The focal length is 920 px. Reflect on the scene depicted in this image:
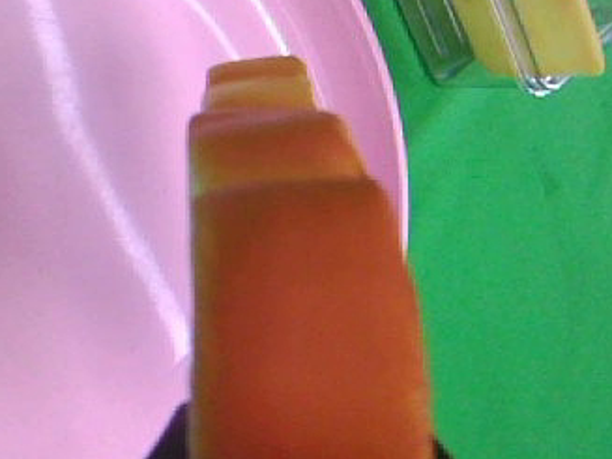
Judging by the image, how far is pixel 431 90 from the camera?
1.076ft

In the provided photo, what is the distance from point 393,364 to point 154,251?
195mm

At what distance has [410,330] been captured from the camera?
0.238 ft

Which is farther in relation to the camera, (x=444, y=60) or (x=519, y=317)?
(x=519, y=317)

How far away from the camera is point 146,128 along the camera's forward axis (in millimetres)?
259

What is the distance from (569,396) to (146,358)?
0.19 meters

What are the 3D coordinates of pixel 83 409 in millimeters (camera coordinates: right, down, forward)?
(-59, 48, 246)

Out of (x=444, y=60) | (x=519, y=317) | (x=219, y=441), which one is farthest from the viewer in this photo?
(x=519, y=317)

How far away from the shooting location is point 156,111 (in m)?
0.26

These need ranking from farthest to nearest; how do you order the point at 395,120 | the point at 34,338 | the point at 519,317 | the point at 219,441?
the point at 519,317
the point at 395,120
the point at 34,338
the point at 219,441

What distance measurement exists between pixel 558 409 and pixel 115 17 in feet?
0.76

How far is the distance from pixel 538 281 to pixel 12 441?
212mm

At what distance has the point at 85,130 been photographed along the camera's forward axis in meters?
0.25

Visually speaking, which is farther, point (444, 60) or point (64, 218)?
point (444, 60)

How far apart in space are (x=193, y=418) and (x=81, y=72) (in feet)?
0.62

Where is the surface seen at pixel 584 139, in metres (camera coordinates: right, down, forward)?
(0.113, -0.036, 0.378)

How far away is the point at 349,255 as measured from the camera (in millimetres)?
73

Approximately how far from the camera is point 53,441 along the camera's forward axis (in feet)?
0.79

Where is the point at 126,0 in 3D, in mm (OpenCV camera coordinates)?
(-49, -63, 253)

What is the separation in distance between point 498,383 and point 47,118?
0.648ft

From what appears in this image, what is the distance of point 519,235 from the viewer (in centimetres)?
35.6

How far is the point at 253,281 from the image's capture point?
0.07 meters

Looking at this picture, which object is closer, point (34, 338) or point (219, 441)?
point (219, 441)
